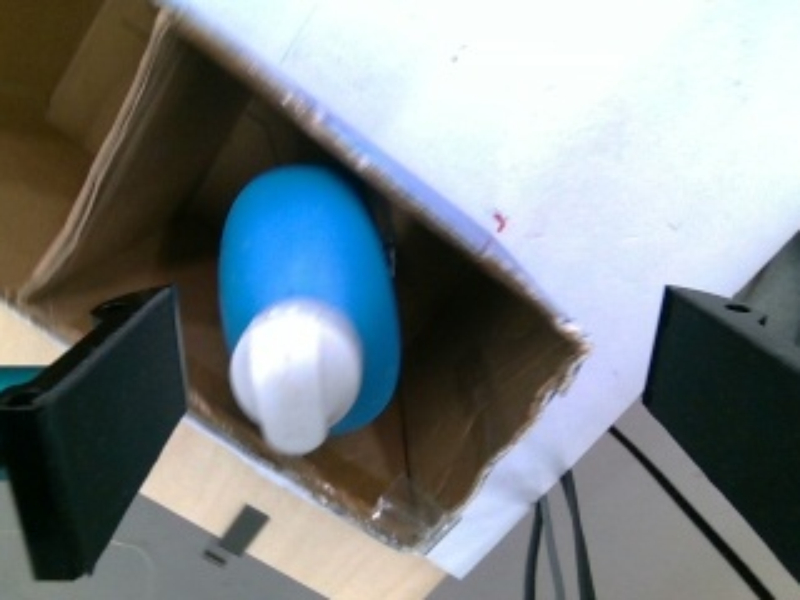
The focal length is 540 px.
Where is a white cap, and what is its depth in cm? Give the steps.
Pixel: (296, 373)
Edge pixels: (251, 418), (348, 321)
Size in pixels = √((348 - 251)² + (418 - 321)²) = 137 px
True size ≈ 3.5 cm
Distance from the camera = focal length × true size / size in pixels = 540 × 3.5 / 137 = 13.8 cm
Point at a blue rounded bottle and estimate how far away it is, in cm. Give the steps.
Pixel: (306, 281)
Edge pixels: (224, 320), (392, 295)
Size in pixels = √((392 - 224)² + (320 - 295)²) = 170 px
True size ≈ 5.1 cm
Distance from the camera = focal length × true size / size in pixels = 540 × 5.1 / 170 = 16.2 cm
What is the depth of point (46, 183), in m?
0.239
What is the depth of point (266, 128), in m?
0.301
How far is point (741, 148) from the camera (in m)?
0.303
